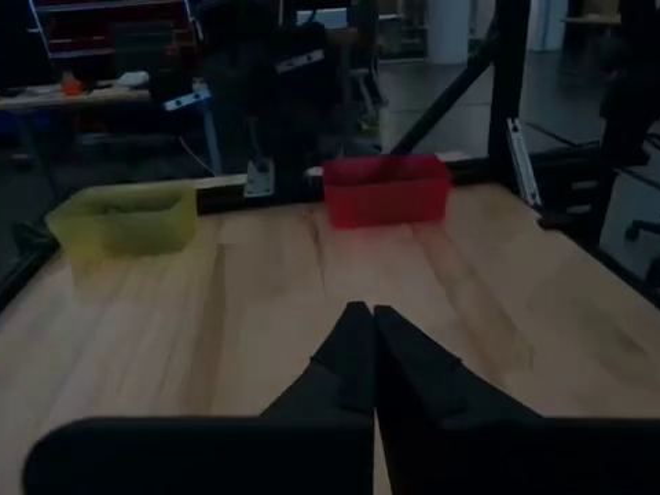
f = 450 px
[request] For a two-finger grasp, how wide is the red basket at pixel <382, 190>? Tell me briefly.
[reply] I'd say 18.1 cm.
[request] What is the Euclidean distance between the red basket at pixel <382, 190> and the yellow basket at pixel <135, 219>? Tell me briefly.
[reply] 34.1 cm or so.
